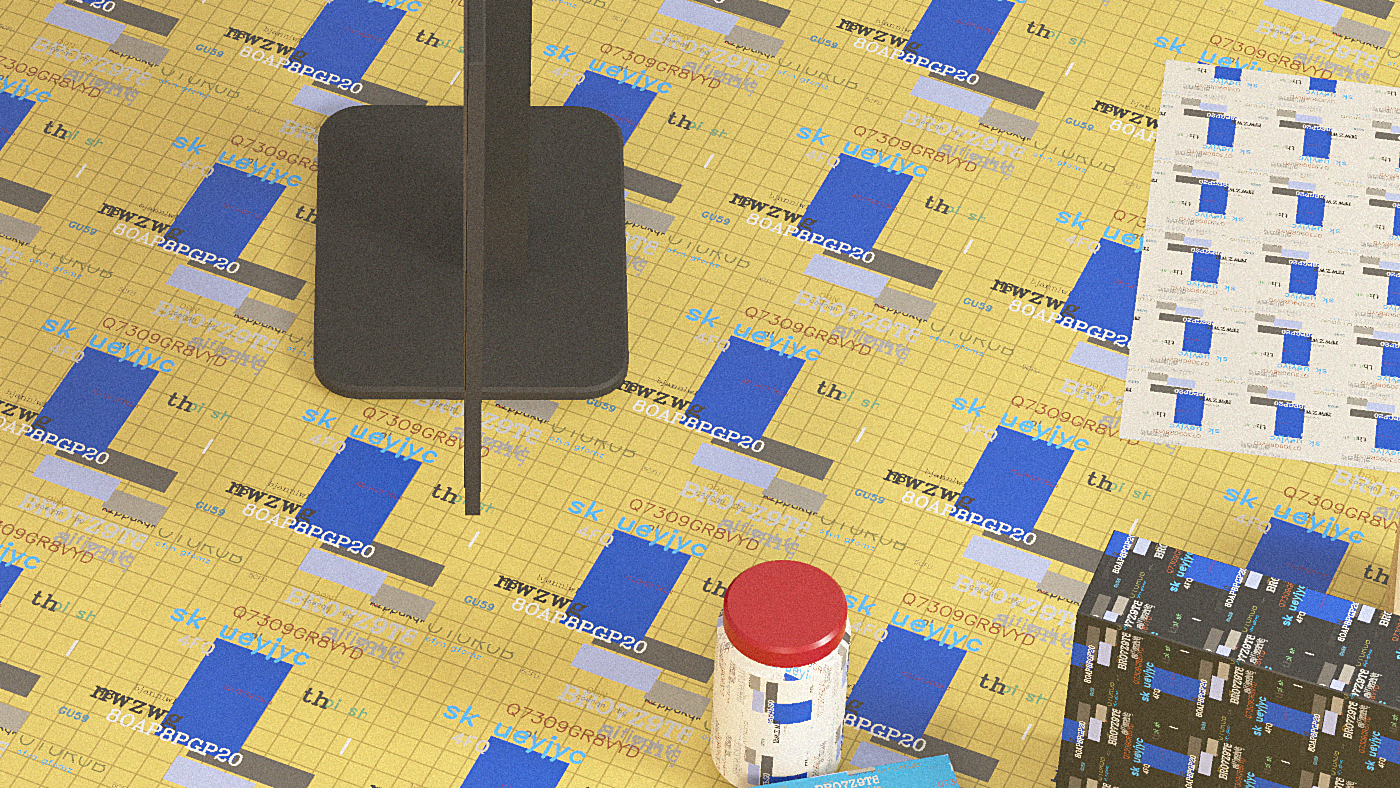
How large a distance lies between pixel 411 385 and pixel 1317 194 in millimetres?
528

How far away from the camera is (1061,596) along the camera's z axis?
3.19 m

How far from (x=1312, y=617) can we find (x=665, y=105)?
0.63 m

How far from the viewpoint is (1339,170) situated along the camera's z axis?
3417 mm

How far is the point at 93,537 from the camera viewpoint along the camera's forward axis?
3.20m

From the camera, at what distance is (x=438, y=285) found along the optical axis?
3.32 meters

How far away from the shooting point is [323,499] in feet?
10.57

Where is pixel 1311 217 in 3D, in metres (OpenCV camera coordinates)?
(0.340, -0.098, 3.391)

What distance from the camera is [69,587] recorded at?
3.17 metres

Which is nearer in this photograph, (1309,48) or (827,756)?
(827,756)

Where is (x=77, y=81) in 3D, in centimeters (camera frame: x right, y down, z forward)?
(-35.0, -17.6, 343.2)

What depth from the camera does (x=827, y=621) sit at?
118.90 inches

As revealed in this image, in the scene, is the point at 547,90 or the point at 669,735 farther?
the point at 547,90

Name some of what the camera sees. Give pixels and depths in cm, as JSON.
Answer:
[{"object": "jar", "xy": [780, 675], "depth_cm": 301.9}]

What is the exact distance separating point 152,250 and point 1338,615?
74.0 centimetres

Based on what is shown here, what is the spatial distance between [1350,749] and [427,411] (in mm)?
577

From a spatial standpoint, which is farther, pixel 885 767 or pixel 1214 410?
pixel 1214 410

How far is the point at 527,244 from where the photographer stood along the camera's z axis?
3304mm
